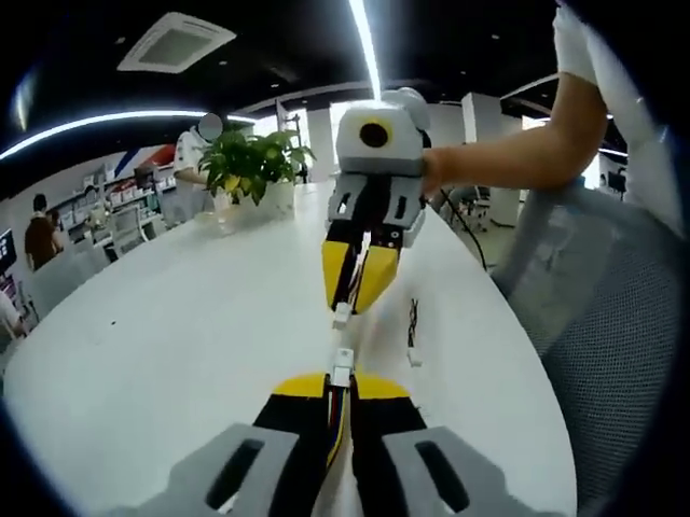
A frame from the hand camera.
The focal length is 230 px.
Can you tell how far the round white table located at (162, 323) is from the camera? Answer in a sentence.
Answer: Along the camera's viewing axis, the round white table located at (162, 323) is 9.6 inches out.
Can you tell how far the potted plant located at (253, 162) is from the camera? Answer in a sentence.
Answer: Along the camera's viewing axis, the potted plant located at (253, 162) is 23.6 inches out.
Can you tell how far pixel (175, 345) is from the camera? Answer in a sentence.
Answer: Along the camera's viewing axis, pixel (175, 345) is 8.2 inches out.
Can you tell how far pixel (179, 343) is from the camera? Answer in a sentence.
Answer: Along the camera's viewing axis, pixel (179, 343) is 8.3 inches out.
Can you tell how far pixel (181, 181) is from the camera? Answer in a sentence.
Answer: Along the camera's viewing axis, pixel (181, 181) is 44.8 inches out.
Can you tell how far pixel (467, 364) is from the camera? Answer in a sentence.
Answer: Along the camera's viewing axis, pixel (467, 364) is 6.5 inches out.
